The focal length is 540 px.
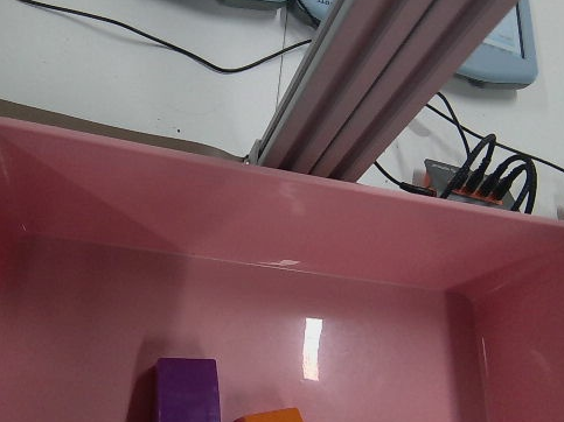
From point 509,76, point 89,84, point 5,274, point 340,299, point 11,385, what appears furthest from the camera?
point 509,76

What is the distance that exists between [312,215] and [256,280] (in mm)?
72

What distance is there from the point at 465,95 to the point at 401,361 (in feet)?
1.33

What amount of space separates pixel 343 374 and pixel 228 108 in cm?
29.7

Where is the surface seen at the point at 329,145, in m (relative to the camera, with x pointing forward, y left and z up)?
(0.315, -0.027, 0.038)

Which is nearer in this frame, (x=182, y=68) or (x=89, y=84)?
(x=89, y=84)

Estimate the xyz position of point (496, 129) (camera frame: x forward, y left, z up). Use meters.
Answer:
(0.639, -0.248, 0.094)

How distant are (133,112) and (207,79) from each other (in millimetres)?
85

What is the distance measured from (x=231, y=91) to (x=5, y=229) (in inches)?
12.02

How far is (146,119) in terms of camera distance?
0.50 metres

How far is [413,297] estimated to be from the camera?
14.65 inches

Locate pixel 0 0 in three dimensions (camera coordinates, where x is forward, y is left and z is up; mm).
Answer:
(506, 267, 200)

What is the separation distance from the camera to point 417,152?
58.5cm

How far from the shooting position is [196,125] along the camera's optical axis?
0.51m

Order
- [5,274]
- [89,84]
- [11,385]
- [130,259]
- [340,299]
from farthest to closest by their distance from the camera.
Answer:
1. [89,84]
2. [340,299]
3. [130,259]
4. [5,274]
5. [11,385]

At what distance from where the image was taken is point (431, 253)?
33.3 cm

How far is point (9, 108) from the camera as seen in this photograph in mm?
344

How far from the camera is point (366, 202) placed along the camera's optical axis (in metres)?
0.28

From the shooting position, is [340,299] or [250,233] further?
[340,299]

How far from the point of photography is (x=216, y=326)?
1.050ft

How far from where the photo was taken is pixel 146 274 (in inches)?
12.61

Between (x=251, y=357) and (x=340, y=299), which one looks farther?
(x=340, y=299)

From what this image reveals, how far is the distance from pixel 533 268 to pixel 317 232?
0.14 m
